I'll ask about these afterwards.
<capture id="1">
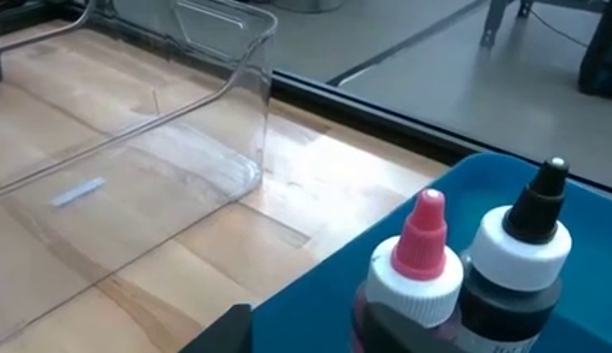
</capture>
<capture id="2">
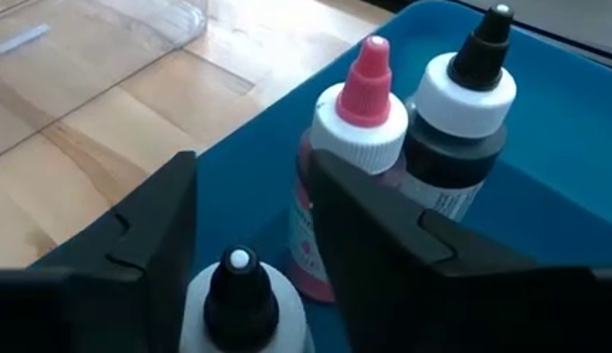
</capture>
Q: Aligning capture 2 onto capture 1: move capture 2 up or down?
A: down
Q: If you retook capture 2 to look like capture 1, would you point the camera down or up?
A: up
